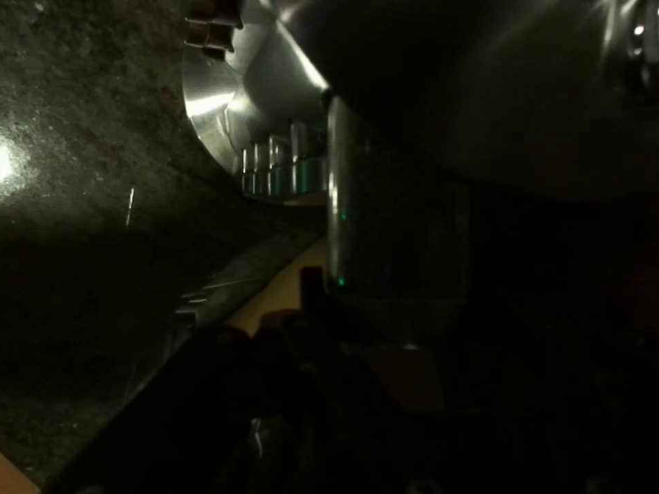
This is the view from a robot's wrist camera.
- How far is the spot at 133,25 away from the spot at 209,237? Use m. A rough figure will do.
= 0.18
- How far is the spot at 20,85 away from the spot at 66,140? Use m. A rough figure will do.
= 0.05
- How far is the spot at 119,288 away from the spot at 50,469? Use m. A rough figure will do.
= 0.17
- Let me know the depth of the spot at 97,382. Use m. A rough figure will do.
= 0.42
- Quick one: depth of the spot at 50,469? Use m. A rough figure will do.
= 0.42
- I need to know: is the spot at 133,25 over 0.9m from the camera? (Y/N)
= N
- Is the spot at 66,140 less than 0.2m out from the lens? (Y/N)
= N
